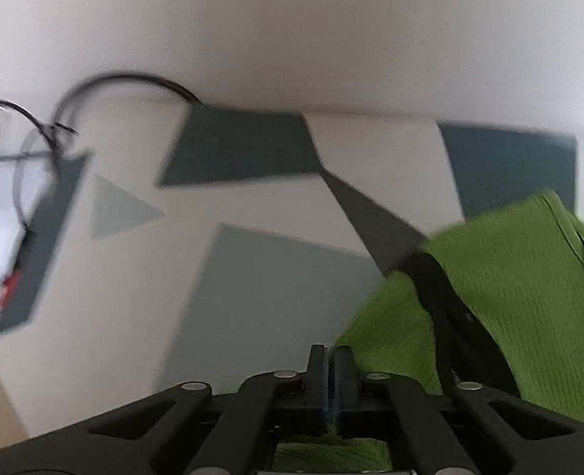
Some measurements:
> What depth does the camera see point column 127, row 22 at?
0.246 m
> distance from camera to point column 8, row 152?
0.320 m
> distance from camera to point column 472, row 144?
0.251 m
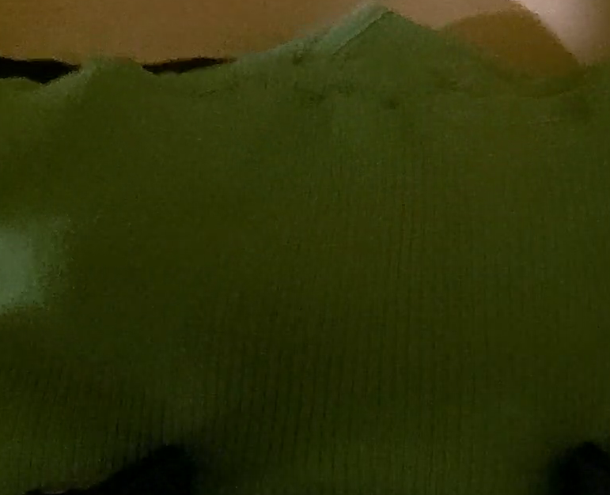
> What depth does the camera see point column 384, row 465 at?
0.098 m
> distance from camera to point column 536, row 426?
0.100 m
> distance from camera to point column 69, row 441?
0.097 m
